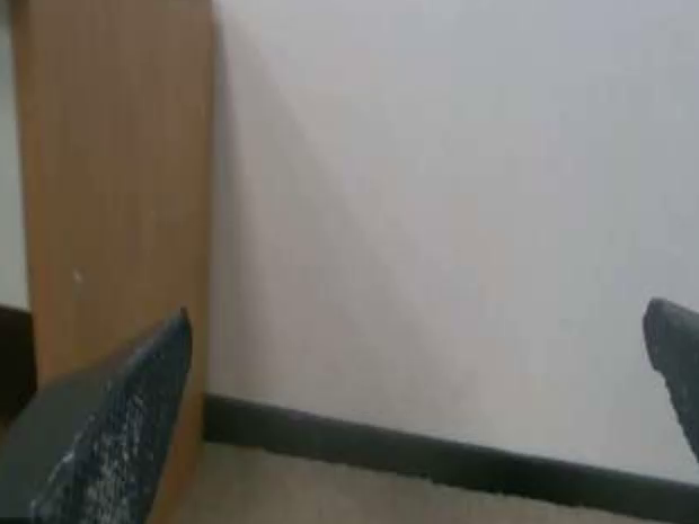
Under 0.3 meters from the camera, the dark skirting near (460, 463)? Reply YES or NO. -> NO
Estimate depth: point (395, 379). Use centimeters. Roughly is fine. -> 50 centimeters
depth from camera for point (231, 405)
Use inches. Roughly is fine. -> 21 inches
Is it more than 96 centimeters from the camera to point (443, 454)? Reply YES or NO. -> NO
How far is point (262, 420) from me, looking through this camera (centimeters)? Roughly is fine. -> 53 centimeters
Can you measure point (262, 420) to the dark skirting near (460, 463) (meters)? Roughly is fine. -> 0.19 meters
